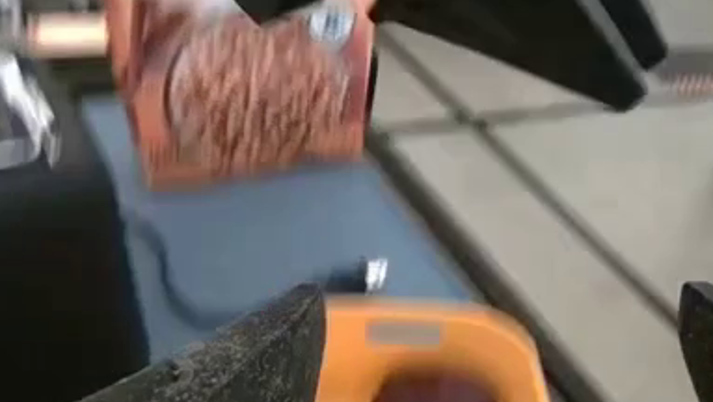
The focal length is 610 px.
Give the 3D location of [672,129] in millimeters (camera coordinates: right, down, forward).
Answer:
(1441, -328, 2573)

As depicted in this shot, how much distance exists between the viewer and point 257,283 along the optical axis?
459mm

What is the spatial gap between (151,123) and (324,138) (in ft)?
0.479

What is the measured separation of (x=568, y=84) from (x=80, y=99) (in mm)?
568

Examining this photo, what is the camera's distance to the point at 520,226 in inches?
74.47

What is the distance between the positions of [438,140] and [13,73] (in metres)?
1.979

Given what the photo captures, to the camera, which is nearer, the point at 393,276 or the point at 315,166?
the point at 393,276

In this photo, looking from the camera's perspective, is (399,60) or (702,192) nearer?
(702,192)

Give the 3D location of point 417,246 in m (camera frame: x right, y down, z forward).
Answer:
(0.054, 0.039, 0.511)

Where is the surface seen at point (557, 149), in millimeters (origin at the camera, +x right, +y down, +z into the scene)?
(793, -202, 2293)

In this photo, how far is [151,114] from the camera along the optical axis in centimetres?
49.5

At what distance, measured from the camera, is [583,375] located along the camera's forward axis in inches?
15.71

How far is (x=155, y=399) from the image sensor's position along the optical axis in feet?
0.221

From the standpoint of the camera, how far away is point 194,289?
44.9 cm

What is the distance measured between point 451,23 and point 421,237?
0.359m

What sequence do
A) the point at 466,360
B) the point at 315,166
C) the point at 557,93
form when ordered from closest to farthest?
1. the point at 466,360
2. the point at 315,166
3. the point at 557,93

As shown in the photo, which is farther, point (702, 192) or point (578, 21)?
point (702, 192)

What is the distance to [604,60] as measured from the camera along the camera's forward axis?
0.527ft

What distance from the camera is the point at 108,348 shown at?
0.330 metres

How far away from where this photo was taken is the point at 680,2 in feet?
12.751

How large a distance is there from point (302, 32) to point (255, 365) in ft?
1.493

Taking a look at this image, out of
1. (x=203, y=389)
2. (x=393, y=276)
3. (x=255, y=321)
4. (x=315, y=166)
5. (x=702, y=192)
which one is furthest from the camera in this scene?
(x=702, y=192)

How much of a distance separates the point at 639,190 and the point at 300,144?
1928mm
